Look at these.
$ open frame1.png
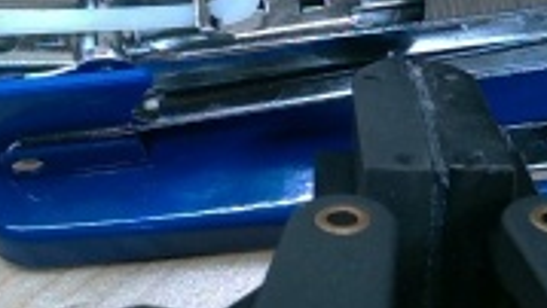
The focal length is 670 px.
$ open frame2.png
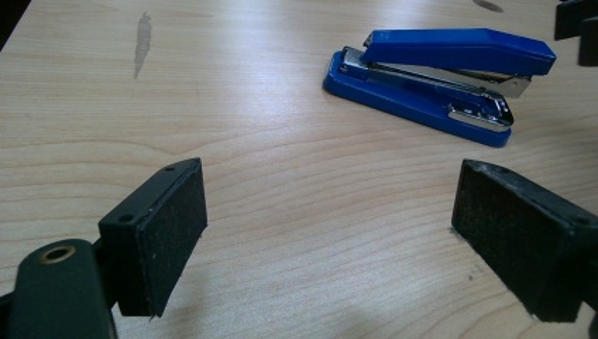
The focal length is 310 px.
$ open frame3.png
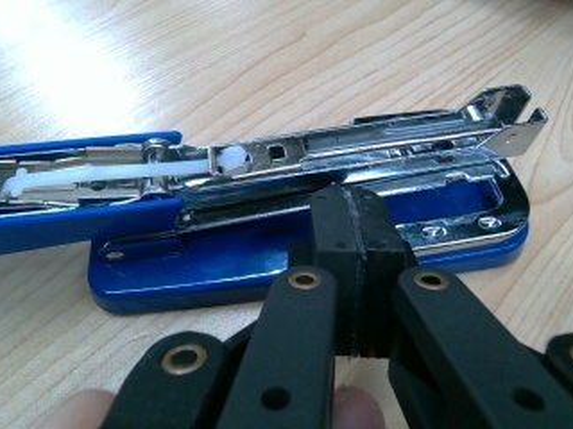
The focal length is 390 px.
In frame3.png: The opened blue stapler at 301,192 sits four inches from the camera.
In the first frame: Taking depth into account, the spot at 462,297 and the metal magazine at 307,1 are two inches apart.
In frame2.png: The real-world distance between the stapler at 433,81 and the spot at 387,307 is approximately six inches.
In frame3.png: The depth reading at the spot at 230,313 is four inches.
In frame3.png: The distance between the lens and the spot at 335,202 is four inches.
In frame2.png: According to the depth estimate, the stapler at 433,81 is eight inches from the camera.
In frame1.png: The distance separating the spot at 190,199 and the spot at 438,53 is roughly two inches.
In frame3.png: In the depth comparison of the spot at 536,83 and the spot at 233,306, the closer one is the spot at 233,306.
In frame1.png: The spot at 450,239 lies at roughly three inches from the camera.
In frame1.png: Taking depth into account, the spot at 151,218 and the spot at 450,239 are two inches apart.
